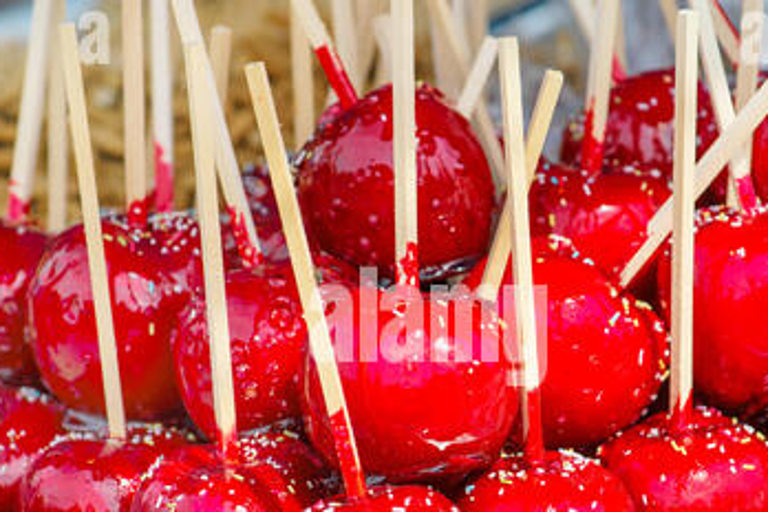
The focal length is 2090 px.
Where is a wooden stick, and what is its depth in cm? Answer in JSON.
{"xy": [305, 281], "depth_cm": 68.5}
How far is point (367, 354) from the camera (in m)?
0.698
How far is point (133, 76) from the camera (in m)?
0.795
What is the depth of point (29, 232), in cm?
87.4
